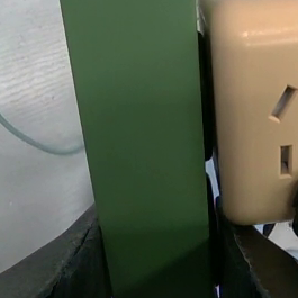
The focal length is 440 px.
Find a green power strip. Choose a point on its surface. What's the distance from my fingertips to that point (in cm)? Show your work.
Where the fingertips would meet: at (169, 200), depth ≈ 14.8 cm
Green power strip: at (131, 80), depth ≈ 9.6 cm
Ahead = object depth − fingertip depth = 9.6 − 14.8 = -5.2 cm
Right of the fingertips ≈ -0.6 cm
Down from the fingertips ≈ -3.5 cm
Straight-line distance = √(ahead² + right² + down²) = √((-5.2)² + (-0.6)² + (-3.5)²) = 6.3 cm
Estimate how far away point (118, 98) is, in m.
0.10
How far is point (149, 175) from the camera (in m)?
0.11
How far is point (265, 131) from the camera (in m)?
0.10
